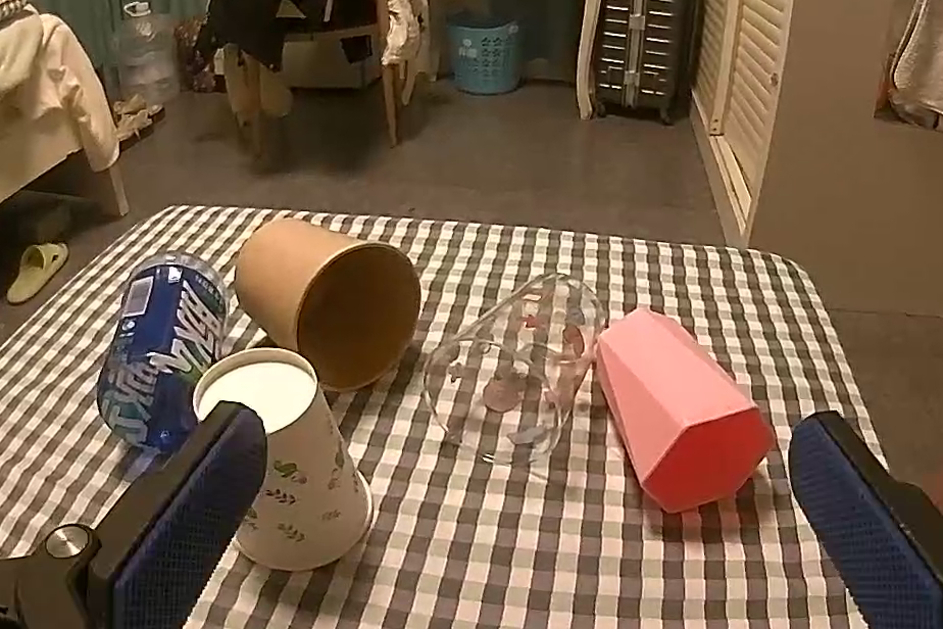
Q: Would the pink cup seen at column 680, row 412 make it through a 40 mm-wide passage? Return a boolean.
A: False
Q: Estimate the distance from the camera to the white paper cup seen at column 292, row 478. (Unit: millimetres) Leave out the unit.
A: 215
Q: Out of the blue plastic bottle and the checked table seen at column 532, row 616, which one is the farther away?
A: blue plastic bottle
